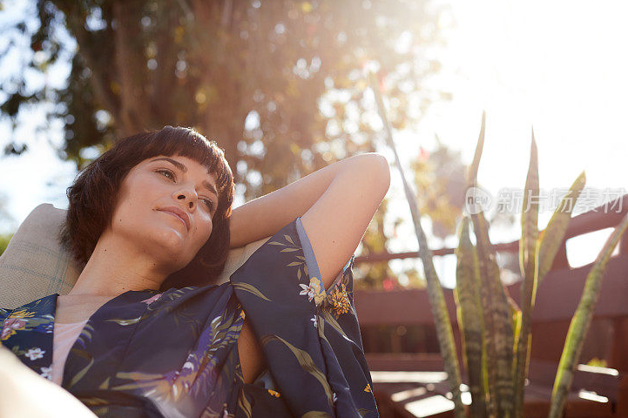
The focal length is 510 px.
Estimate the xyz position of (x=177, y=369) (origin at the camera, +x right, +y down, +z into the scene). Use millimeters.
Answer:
(-310, 365, 1159)

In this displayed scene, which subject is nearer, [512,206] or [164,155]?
[164,155]

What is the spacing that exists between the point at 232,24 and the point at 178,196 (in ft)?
11.6

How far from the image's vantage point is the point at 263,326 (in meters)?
1.27

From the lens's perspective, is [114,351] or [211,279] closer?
[114,351]

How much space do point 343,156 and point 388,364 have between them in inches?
107

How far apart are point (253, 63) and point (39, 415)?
4195 millimetres

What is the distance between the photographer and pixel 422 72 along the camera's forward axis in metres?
5.62

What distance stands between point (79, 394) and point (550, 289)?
210cm

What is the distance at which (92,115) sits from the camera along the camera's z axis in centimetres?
613

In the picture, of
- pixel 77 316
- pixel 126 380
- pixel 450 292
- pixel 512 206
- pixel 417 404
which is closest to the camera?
pixel 126 380

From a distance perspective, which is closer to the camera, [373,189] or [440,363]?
[373,189]

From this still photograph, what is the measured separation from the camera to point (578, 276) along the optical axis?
7.12 feet

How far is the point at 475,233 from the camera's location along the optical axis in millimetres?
1660

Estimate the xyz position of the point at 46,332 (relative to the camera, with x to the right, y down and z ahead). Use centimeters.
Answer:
(-64, 29, 121)

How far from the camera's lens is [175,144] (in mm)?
1678

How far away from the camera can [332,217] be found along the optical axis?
58.1 inches

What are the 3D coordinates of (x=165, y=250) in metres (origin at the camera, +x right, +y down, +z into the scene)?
(-0.44, 0.12, 1.51)

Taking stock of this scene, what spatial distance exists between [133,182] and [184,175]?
0.16 meters

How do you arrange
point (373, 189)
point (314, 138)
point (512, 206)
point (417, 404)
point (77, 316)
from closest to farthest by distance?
point (77, 316) < point (373, 189) < point (417, 404) < point (512, 206) < point (314, 138)

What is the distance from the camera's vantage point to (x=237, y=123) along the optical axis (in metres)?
4.88

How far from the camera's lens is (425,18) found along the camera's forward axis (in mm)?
4979

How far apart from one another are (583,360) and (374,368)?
4.67 ft
